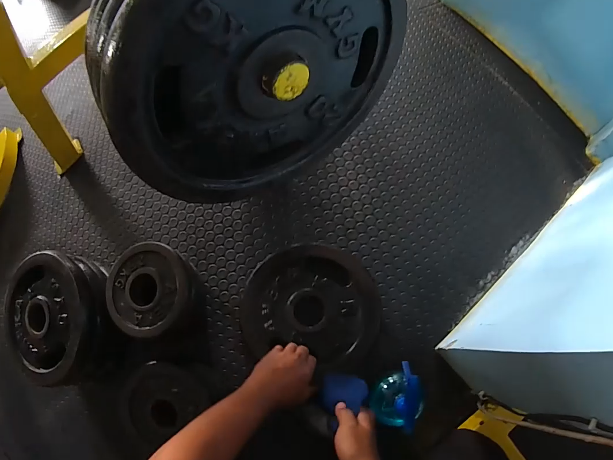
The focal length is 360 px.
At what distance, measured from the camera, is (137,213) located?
704mm

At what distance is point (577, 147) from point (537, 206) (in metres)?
0.25

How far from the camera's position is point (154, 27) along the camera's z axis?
0.22m

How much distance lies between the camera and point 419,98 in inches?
29.65

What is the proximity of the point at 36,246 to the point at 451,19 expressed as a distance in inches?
49.91

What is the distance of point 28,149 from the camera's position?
0.79 m

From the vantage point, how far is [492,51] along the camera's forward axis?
0.80 metres

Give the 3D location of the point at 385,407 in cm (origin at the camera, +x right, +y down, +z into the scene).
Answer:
(12.7, 28.6, 51.5)

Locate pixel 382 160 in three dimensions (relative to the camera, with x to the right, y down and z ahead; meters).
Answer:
(0.154, -0.146, 0.711)

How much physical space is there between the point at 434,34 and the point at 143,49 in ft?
2.76

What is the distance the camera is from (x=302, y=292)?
0.60m

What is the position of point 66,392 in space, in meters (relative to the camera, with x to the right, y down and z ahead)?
(-0.547, 0.336, 0.598)

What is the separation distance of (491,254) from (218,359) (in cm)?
57.1

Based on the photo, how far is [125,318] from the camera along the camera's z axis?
0.51 meters

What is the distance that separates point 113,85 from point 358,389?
496 mm

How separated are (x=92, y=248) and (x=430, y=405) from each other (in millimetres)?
775

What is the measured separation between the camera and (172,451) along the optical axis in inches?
11.14

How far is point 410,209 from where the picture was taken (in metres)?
0.68
